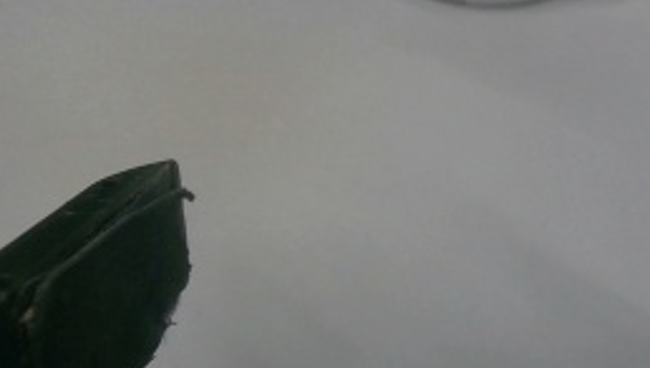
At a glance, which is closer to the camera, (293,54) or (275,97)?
(275,97)

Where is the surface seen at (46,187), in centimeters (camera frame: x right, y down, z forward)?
(-10.2, 0.1, 21.8)

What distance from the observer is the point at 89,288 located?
6.8 centimetres

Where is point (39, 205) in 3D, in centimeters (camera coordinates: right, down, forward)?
(-10.2, 0.7, 21.2)

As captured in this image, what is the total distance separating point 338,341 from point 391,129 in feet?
0.310

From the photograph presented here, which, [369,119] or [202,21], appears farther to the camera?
[202,21]

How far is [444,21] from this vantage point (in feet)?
0.920

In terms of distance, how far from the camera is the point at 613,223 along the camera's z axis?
181mm

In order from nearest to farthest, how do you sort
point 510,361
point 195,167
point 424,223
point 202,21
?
1. point 510,361
2. point 424,223
3. point 195,167
4. point 202,21

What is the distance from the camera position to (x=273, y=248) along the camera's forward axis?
0.189 m

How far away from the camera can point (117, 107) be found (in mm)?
249

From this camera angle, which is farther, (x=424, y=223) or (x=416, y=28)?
(x=416, y=28)

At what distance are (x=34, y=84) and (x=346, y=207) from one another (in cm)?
16.5

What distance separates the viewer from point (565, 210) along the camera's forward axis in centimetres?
18.6

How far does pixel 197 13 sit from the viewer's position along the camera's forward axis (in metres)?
0.302

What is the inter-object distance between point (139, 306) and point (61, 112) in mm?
200

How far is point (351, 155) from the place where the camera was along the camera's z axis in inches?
8.50

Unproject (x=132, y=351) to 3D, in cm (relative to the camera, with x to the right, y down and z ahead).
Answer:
(-2.5, 2.2, 7.6)

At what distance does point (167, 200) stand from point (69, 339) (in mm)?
24

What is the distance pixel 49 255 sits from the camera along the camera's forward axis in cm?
6.6

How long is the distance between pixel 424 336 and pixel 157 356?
0.251 ft

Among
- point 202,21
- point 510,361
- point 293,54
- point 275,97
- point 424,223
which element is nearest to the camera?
point 510,361
